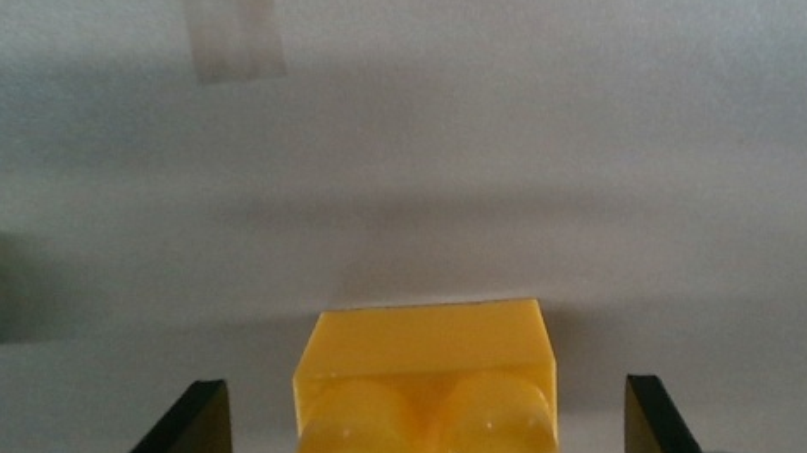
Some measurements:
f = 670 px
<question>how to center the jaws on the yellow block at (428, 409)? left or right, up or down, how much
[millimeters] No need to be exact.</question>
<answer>left: 0, then down: 3</answer>
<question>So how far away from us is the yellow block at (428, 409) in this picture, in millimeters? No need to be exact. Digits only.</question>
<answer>161</answer>
